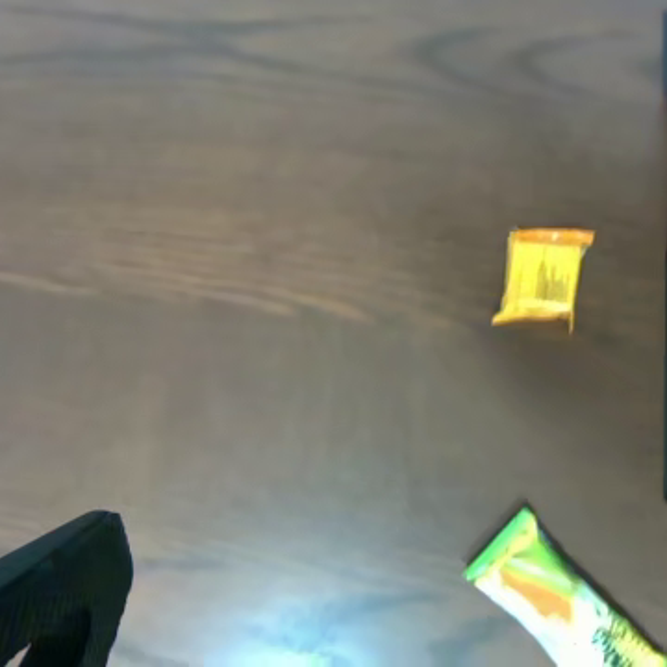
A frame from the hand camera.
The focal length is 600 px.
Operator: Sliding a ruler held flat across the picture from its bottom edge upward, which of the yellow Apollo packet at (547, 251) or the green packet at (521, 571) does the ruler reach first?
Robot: the green packet
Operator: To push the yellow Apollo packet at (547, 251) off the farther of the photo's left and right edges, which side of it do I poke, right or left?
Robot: right
